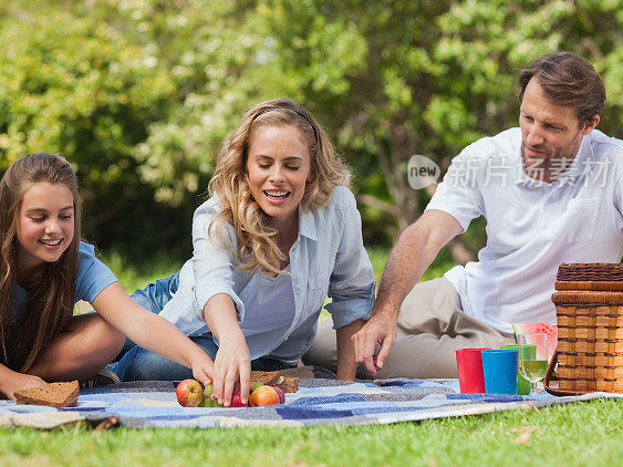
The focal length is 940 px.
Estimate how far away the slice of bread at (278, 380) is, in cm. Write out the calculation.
Edge pixels: (251, 379), (299, 383)
True span: about 19.6 cm
Span in pixels = sqrt((299 - 251)^2 + (383 - 379)^2) = 48 px
Depth = focal length * true span / span in pixels = 940 * 19.6 / 48 = 383.8 cm
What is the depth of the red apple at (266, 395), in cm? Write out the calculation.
Edge pixels: (249, 399), (284, 399)
True span: about 13.4 cm
Span in pixels = 284 - 249 = 35 px
Depth = focal length * true span / span in pixels = 940 * 13.4 / 35 = 359.9 cm
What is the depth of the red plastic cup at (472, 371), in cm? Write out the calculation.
Edge pixels: (470, 348), (470, 393)
True span: about 19.1 cm
Span in pixels = 393 - 348 = 45 px
Depth = focal length * true span / span in pixels = 940 * 19.1 / 45 = 399.0 cm
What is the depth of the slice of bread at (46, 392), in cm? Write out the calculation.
Edge pixels: (13, 398), (79, 392)
True span: about 25.1 cm
Span in pixels = sqrt((79 - 13)^2 + (398 - 392)^2) = 66 px
Depth = focal length * true span / span in pixels = 940 * 25.1 / 66 = 357.5 cm
